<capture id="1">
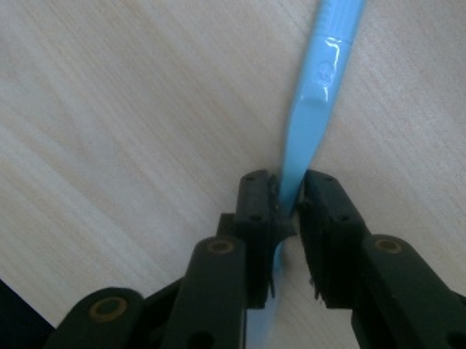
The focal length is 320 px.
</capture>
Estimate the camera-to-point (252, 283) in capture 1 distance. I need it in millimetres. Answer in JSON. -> {"value_mm": 75}
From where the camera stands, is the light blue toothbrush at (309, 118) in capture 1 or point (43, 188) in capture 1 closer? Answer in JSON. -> {"value": "light blue toothbrush at (309, 118) in capture 1"}
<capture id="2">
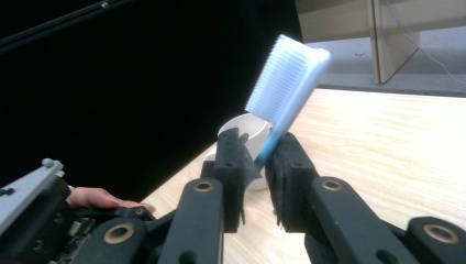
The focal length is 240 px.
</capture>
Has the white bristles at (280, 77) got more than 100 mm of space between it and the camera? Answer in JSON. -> {"value": false}
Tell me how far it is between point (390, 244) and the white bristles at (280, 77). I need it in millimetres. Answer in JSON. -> {"value_mm": 58}
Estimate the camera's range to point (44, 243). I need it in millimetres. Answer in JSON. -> {"value_mm": 154}
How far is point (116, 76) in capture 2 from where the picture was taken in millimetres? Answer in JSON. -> {"value_mm": 882}
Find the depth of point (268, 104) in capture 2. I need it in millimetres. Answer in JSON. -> {"value_mm": 89}
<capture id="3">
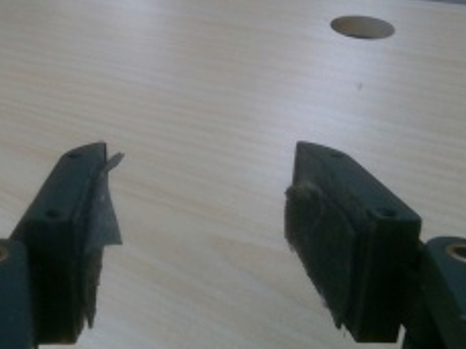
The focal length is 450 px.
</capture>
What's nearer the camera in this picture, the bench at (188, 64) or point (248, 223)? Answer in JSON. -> {"value": "point (248, 223)"}
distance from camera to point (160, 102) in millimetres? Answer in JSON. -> {"value_mm": 278}
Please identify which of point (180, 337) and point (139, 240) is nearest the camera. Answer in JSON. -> {"value": "point (180, 337)"}
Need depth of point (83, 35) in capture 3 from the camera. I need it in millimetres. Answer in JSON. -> {"value_mm": 350}
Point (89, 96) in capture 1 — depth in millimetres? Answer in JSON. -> {"value_mm": 109}
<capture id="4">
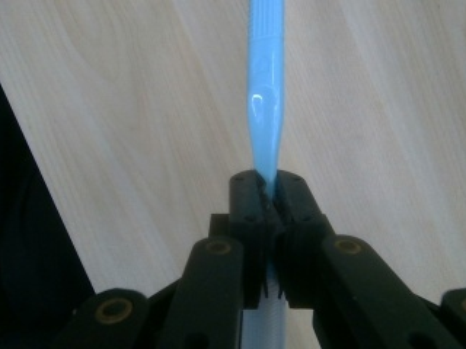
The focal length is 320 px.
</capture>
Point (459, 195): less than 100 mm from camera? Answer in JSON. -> {"value": false}
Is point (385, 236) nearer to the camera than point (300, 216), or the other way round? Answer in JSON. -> {"value": "point (300, 216)"}
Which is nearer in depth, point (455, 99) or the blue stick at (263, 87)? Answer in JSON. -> {"value": "blue stick at (263, 87)"}
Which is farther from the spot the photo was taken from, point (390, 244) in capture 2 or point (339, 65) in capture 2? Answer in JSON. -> {"value": "point (339, 65) in capture 2"}
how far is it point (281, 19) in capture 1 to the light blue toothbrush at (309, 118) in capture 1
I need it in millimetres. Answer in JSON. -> {"value_mm": 32}
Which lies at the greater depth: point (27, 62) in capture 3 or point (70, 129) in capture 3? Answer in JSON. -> {"value": "point (27, 62) in capture 3"}
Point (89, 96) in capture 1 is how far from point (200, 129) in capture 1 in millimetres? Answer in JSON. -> {"value_mm": 38}
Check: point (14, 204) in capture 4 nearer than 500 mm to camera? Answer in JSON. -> {"value": true}
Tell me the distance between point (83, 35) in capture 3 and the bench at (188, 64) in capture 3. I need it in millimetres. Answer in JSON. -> {"value_mm": 105}
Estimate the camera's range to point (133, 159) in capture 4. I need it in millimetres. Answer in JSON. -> {"value_mm": 182}
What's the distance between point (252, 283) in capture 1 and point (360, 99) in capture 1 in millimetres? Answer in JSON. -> {"value_mm": 68}
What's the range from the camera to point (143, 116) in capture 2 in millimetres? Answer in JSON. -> {"value_mm": 969}
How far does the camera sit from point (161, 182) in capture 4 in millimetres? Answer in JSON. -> {"value_mm": 182}
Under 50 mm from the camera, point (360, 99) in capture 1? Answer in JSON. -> {"value": false}
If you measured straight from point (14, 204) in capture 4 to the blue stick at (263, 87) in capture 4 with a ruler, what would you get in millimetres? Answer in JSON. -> {"value_mm": 213}
